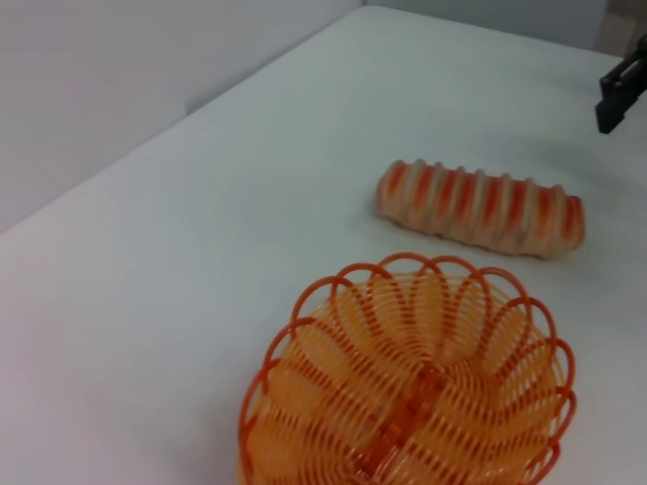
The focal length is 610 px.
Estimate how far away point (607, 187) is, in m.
0.488
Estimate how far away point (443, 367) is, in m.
0.323
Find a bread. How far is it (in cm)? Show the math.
Pixel: (479, 207)
Edge pixels: (377, 188), (584, 230)
Span in pixels = √((584 - 377)² + (230 - 188)²) = 211 px
Real span ≈ 13.7 cm
Depth = focal length · real span / span in pixels = 610 · 13.7 / 211 = 39.6 cm
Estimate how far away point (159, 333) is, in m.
0.350
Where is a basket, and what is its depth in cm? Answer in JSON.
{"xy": [414, 395], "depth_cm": 31.2}
